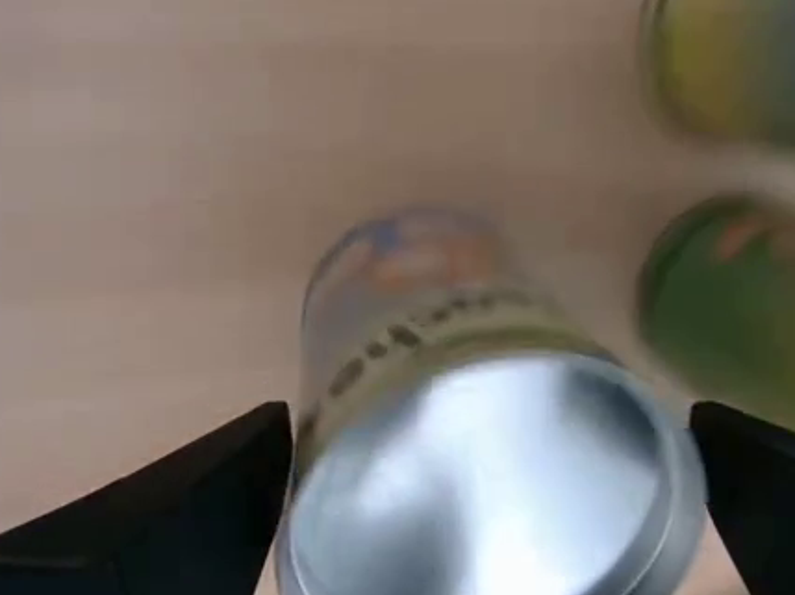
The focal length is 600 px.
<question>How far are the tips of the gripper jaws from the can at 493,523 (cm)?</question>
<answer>2 cm in a straight line.</answer>
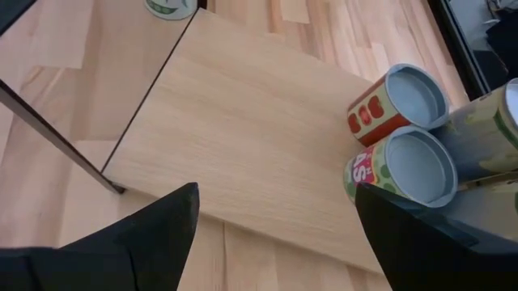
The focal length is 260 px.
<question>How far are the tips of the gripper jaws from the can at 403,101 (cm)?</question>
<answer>17 cm in a straight line.</answer>
